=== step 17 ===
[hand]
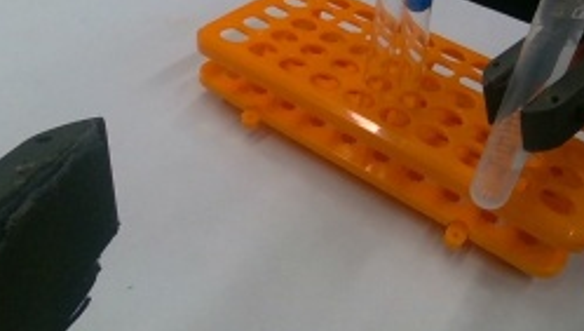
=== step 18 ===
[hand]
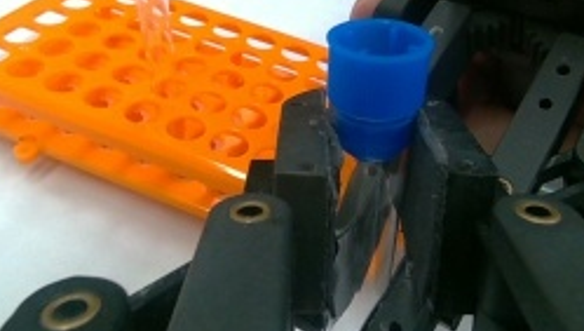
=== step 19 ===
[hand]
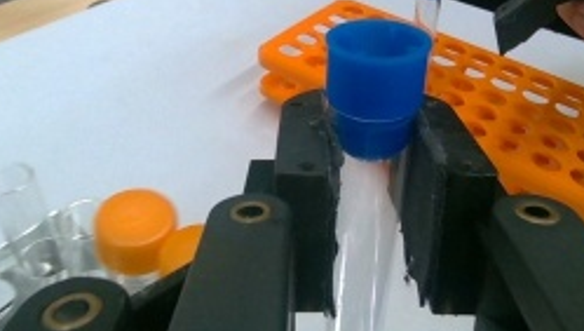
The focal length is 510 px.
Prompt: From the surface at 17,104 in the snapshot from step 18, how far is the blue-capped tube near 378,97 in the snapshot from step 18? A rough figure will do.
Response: 8 inches

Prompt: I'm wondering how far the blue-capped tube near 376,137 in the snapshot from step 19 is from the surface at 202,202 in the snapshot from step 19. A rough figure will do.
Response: 9 inches

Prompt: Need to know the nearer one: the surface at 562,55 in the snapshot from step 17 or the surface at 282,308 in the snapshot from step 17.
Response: the surface at 562,55 in the snapshot from step 17

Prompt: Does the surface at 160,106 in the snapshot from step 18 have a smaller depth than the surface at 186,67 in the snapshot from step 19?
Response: yes

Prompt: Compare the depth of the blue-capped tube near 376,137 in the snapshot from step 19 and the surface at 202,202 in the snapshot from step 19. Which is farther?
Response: the surface at 202,202 in the snapshot from step 19

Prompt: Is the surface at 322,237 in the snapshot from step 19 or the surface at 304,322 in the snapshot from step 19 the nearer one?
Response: the surface at 322,237 in the snapshot from step 19

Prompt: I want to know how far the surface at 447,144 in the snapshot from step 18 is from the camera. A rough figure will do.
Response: 3 inches

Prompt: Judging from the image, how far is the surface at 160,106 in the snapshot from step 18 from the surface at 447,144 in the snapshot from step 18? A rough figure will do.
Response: 7 inches

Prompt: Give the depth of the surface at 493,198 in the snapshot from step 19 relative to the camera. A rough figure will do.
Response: 3 inches

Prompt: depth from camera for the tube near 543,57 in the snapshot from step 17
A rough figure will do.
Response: 7 inches

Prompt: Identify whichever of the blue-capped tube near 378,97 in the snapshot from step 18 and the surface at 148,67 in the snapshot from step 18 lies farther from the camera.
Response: the surface at 148,67 in the snapshot from step 18

